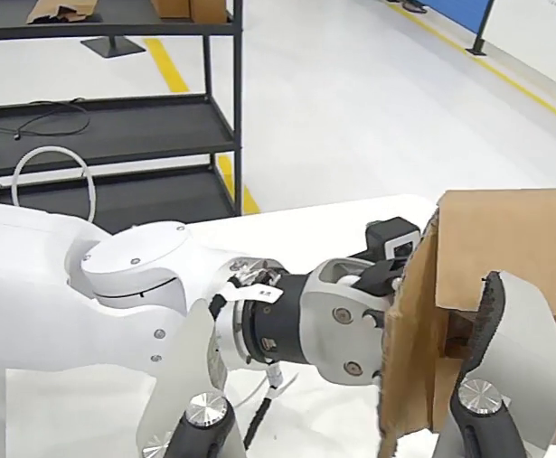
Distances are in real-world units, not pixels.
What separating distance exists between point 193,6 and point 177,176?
0.575 m

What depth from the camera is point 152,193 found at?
5.117ft

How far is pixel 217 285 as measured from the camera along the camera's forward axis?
0.893ft

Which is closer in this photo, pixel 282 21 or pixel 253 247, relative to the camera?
pixel 253 247

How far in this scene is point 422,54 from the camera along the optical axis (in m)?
3.189

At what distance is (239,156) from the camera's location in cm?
144.4

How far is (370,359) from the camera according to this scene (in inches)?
9.36

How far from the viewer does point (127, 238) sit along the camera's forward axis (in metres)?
0.323

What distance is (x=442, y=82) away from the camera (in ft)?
9.286

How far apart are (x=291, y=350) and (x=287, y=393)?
0.592 feet

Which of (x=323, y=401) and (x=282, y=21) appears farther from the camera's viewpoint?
(x=282, y=21)

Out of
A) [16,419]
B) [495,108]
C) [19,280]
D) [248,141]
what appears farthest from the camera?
[495,108]

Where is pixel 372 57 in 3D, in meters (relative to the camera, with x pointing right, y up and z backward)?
(0.581, 1.128, -3.029)

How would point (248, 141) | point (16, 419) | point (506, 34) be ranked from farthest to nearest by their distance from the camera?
point (506, 34)
point (248, 141)
point (16, 419)

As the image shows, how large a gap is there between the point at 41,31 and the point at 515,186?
6.028 ft

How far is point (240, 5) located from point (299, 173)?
758mm

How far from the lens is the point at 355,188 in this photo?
6.046 ft

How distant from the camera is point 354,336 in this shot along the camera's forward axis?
0.236 metres

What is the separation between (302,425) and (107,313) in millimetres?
210

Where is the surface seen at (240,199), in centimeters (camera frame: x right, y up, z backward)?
(-15.0, 8.5, -154.3)

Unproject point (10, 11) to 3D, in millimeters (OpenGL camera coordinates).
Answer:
(-641, 512, -1211)

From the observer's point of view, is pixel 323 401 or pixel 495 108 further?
pixel 495 108

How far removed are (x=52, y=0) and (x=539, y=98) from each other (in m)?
2.810
